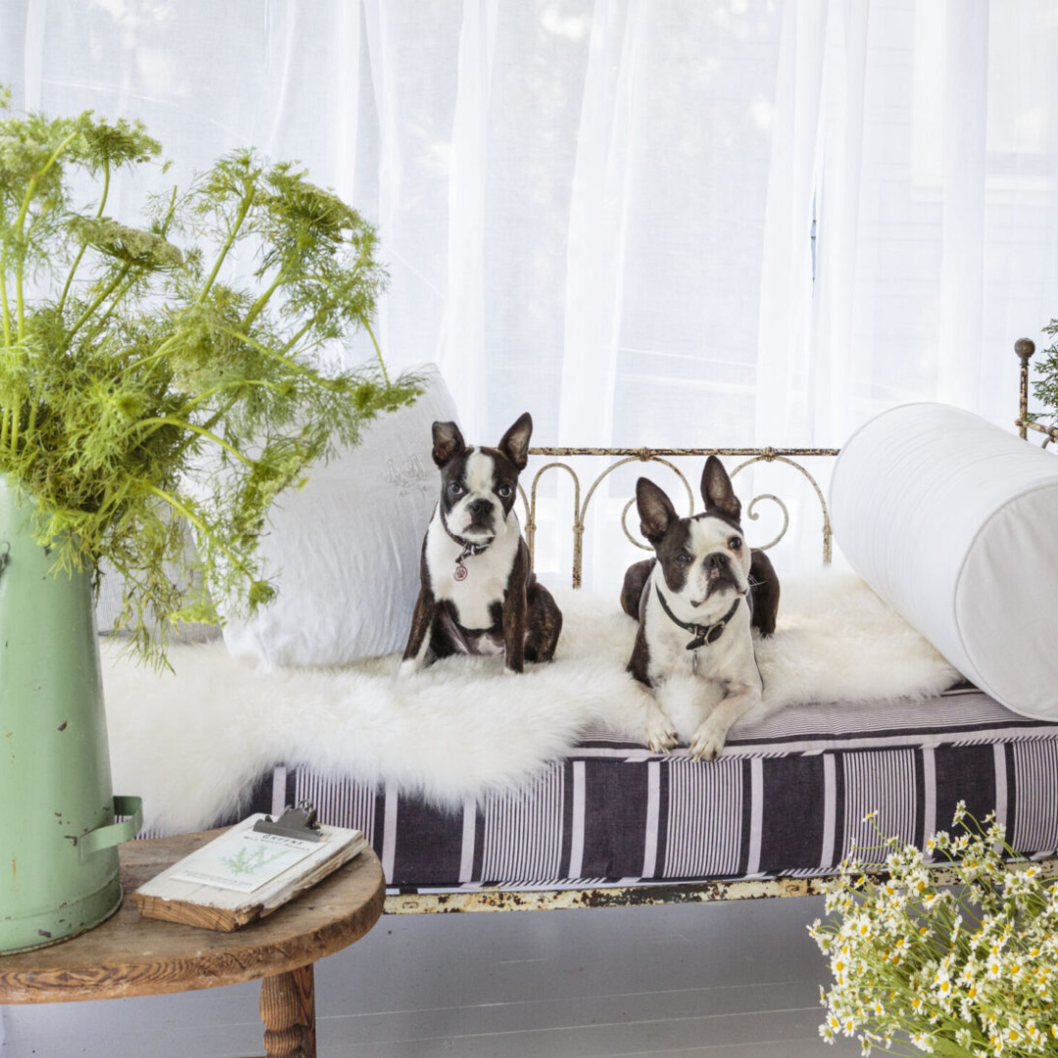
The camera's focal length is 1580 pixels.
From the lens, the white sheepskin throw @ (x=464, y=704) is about 2.05 metres away.
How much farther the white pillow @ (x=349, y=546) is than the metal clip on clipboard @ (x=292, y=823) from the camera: 0.52 metres.
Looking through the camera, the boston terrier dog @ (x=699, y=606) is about 2.17 metres away.
